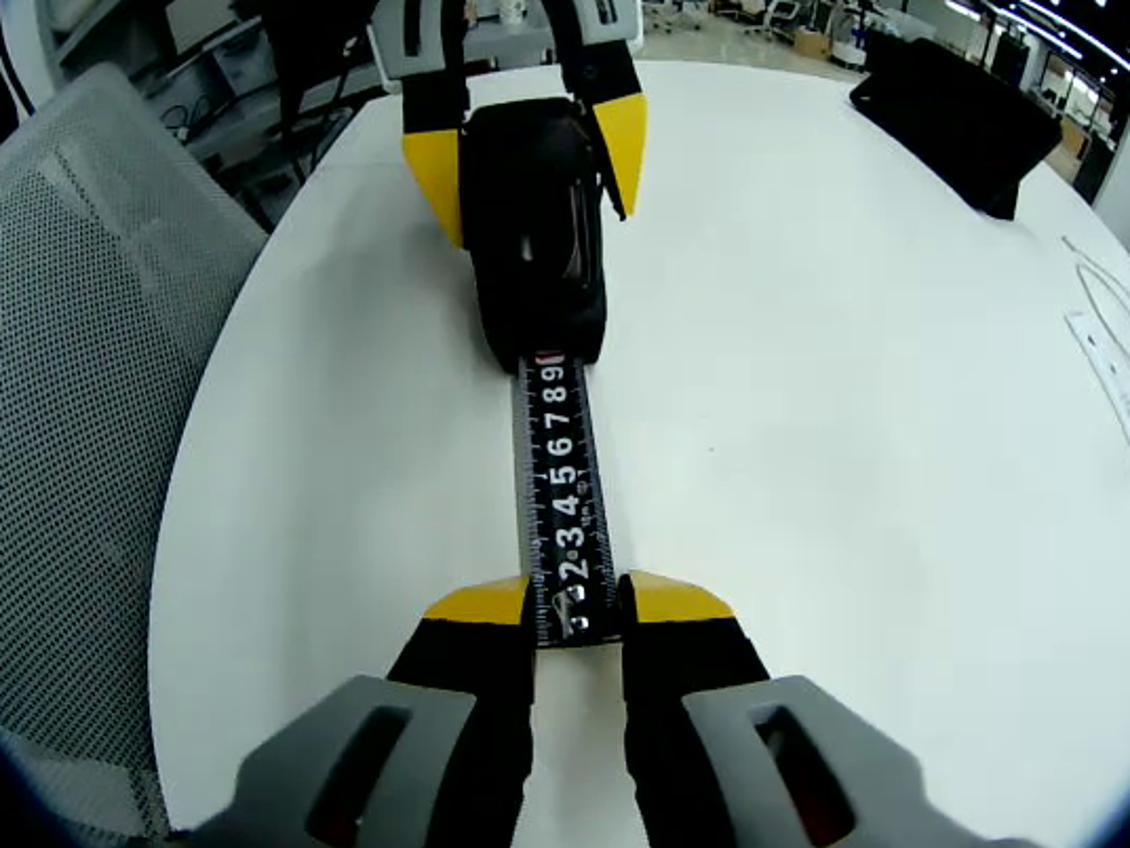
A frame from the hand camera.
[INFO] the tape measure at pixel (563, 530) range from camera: 13 cm.
